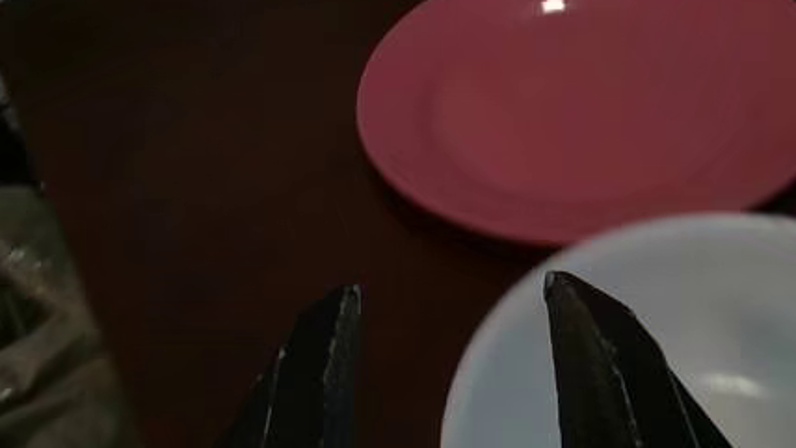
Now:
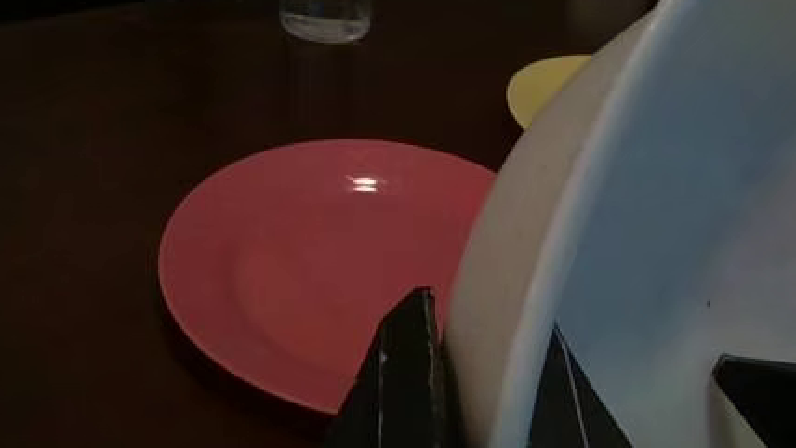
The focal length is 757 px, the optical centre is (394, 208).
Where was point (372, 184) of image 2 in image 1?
[566, 3]
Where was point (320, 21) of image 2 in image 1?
out of view
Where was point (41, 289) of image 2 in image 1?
[261, 151]
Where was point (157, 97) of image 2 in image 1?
out of view
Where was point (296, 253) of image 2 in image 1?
[492, 86]
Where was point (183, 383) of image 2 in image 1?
[390, 224]
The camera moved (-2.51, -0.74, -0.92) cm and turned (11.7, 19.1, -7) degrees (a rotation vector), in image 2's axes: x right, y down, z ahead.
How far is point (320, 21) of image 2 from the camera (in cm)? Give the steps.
Match in image 1: out of view, so can't triangulate
Depth ≈ 58.3 cm
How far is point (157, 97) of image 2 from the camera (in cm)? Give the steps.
Match in image 1: out of view, so can't triangulate
Depth ≈ 49.0 cm
